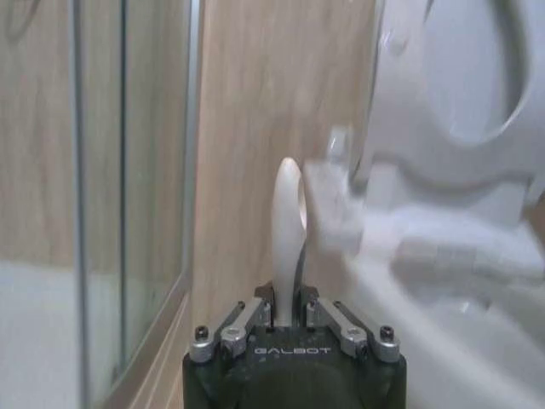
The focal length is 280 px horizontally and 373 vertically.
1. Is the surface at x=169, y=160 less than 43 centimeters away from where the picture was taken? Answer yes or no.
no
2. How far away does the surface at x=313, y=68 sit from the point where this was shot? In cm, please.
around 86.1 centimeters
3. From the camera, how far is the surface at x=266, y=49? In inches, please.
around 33.7 inches
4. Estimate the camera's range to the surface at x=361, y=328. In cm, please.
around 12.7 centimeters
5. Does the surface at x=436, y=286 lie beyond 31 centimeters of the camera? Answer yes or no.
yes
